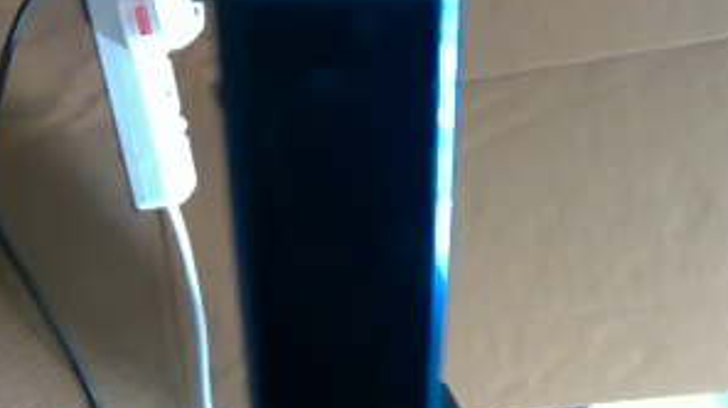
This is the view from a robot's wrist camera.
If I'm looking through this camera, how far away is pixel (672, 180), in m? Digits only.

0.887

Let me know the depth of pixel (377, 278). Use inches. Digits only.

2.2

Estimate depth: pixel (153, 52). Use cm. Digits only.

50.5

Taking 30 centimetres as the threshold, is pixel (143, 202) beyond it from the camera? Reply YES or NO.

YES

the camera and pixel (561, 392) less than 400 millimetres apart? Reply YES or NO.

NO

